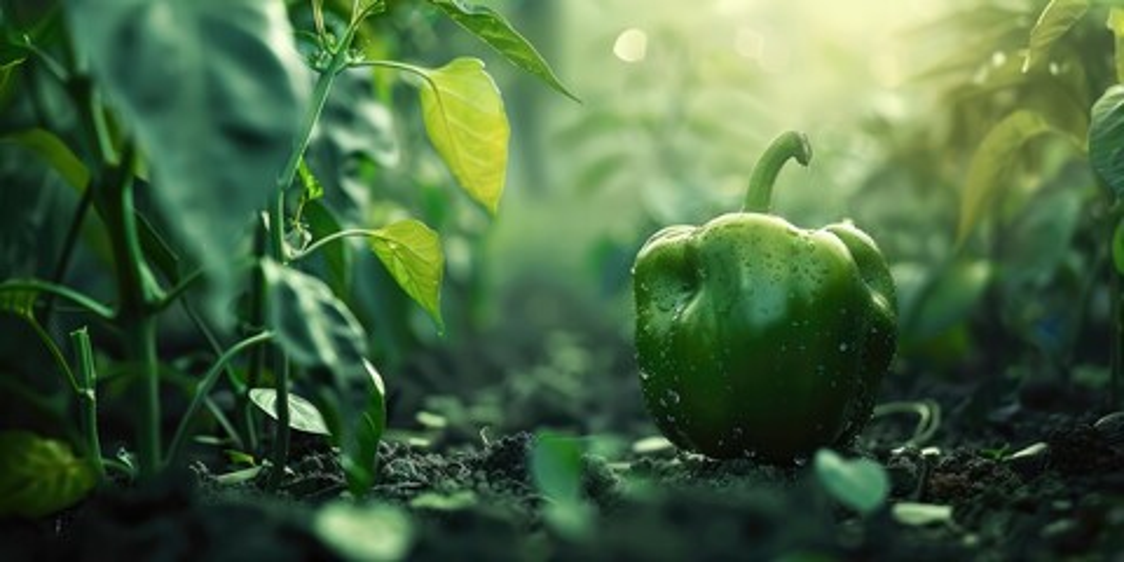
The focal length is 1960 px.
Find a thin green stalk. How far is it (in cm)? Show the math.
Pixel: (279, 228)
Edge pixels: (270, 485), (354, 22)
Size in the image = √((354 − 270)² + (485 − 22)²) = 471 px
Actual size ≈ 15.1 cm
Distance = focal length × actual size / size in the image = 1960 × 15.1 / 471 = 62.8 cm
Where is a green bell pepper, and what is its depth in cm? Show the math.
Pixel: (762, 329)
Edge pixels: (736, 455), (802, 134)
Size in the image = √((802 − 736)² + (455 − 134)²) = 328 px
Actual size ≈ 11.2 cm
Distance = focal length × actual size / size in the image = 1960 × 11.2 / 328 = 66.9 cm
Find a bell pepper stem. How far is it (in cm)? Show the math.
Pixel: (773, 167)
Edge pixels: (743, 211), (802, 134)
Size in the image = √((802 − 743)² + (211 − 134)²) = 97 px
Actual size ≈ 3.5 cm
Distance = focal length × actual size / size in the image = 1960 × 3.5 / 97 = 70.7 cm
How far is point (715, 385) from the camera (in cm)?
66.6
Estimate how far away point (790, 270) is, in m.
0.66
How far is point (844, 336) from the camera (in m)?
0.66
